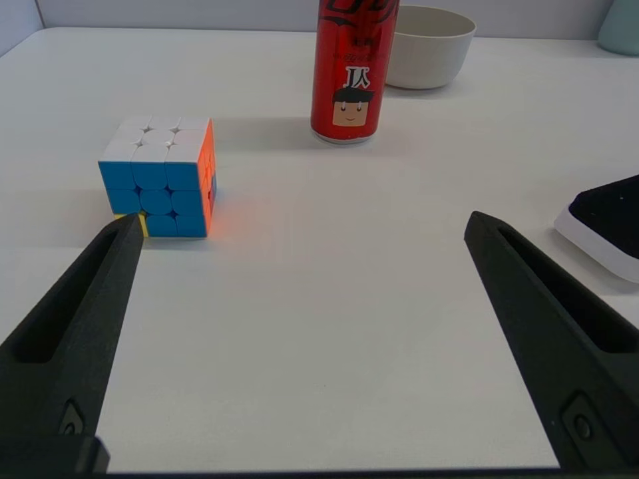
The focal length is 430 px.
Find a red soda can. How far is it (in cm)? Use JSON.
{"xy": [355, 20], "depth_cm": 29.5}
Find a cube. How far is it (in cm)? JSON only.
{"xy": [156, 163], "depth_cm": 23.5}
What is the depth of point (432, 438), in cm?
17.8
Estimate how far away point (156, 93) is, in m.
0.434
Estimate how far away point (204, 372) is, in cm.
20.0
